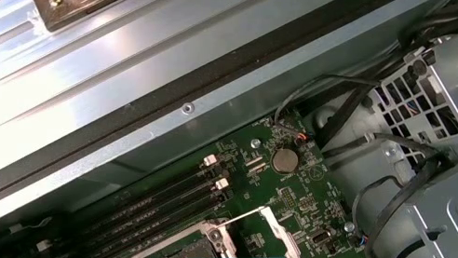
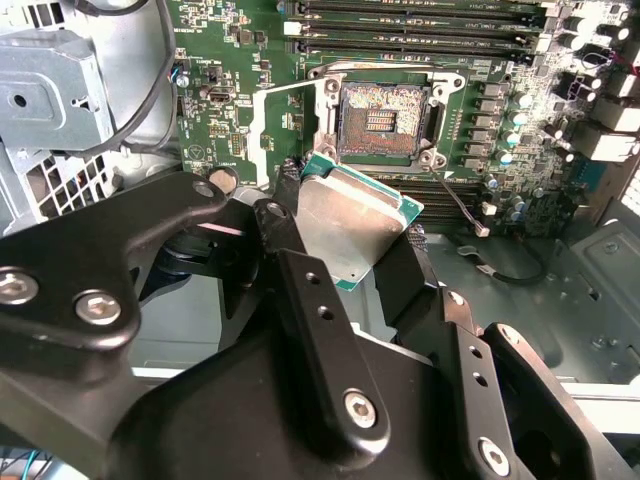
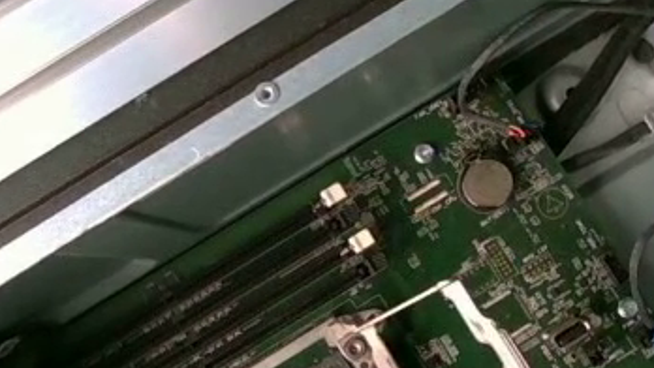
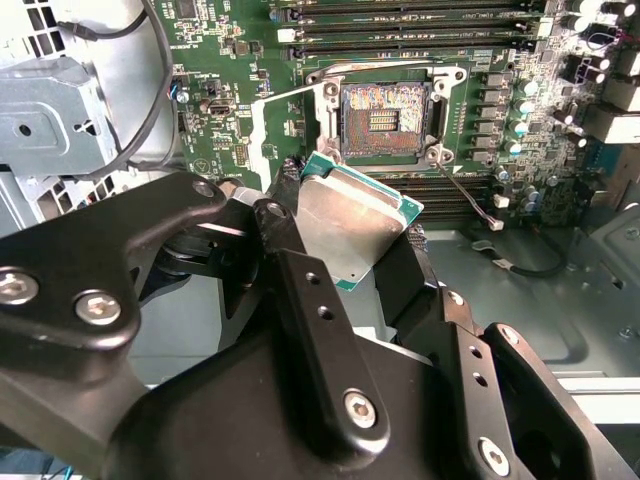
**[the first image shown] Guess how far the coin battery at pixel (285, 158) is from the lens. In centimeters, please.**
29.7 centimetres

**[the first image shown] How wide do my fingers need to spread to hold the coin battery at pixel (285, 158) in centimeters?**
2.1 centimetres

